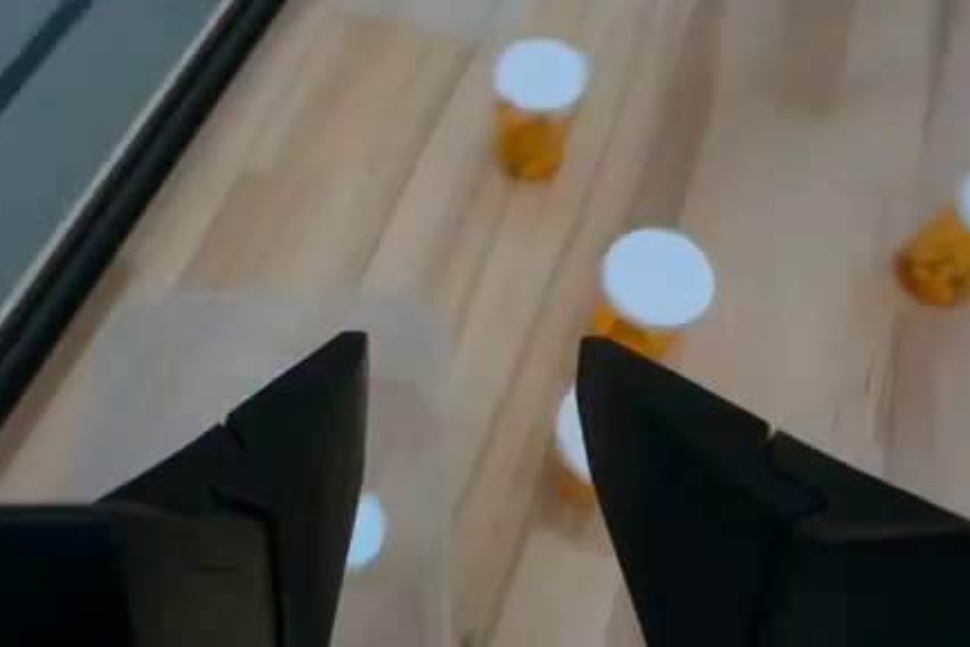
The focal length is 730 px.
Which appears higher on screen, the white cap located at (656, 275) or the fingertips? The white cap located at (656, 275)
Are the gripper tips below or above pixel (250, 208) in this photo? Below
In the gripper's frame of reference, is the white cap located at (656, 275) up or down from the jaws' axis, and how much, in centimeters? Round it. 6 centimeters down
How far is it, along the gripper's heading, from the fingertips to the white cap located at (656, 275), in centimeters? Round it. 18 centimeters
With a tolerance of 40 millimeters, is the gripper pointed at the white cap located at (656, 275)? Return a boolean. False
